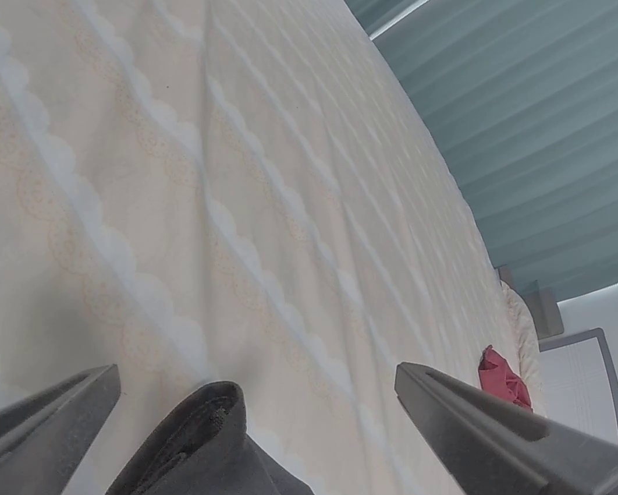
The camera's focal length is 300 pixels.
Estimate the distance between the camera and the surface at column 422, row 329. Give it in millimetres. ~396 millimeters
Estimate depth: the surface at column 37, row 59. Give it in millimetres. ~107 millimeters
Find the distance between the surface at column 273, row 89 and the camera. Give it in millimetres. ~292 millimeters
Is the surface at column 494, row 78 more in the foreground than the surface at column 272, row 242? True or false? false
dist the surface at column 422, row 329 to the surface at column 494, row 78? Give it in millimetres. ~1330 millimeters
Please tell me whether the surface at column 251, row 212 or the surface at column 455, row 9 is farther from the camera. the surface at column 455, row 9
Distance, the surface at column 251, row 212 to the surface at column 272, row 242? Give it in millimetres. ~27 millimeters
Roughly how far is the surface at column 37, row 59 from the surface at column 273, row 89 in the actual scene? Give it in millimetres. ~226 millimeters
